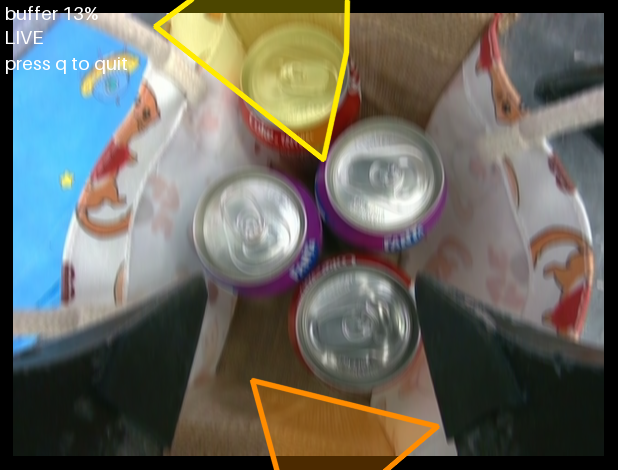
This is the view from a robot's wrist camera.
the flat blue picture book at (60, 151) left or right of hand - Left.
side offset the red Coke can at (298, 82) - 0.4 centimetres left.
